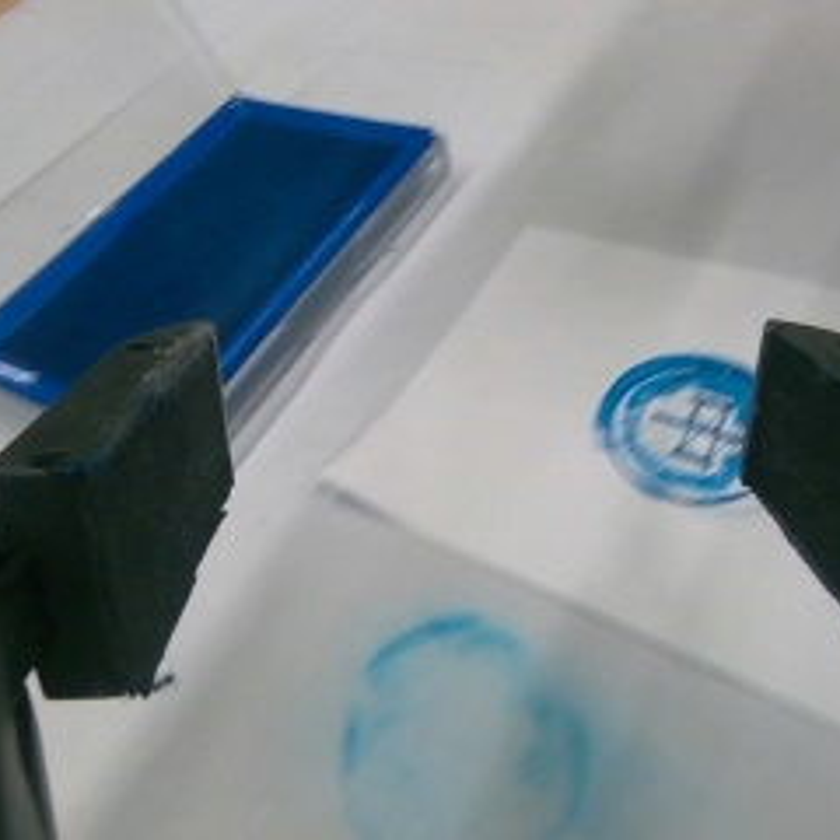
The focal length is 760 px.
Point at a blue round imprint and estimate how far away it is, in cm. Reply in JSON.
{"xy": [467, 736], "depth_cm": 14.3}
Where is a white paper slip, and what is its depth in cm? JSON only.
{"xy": [481, 463], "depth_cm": 17.9}
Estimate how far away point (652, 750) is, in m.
0.14
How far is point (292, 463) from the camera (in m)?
0.19
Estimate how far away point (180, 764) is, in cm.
14.8
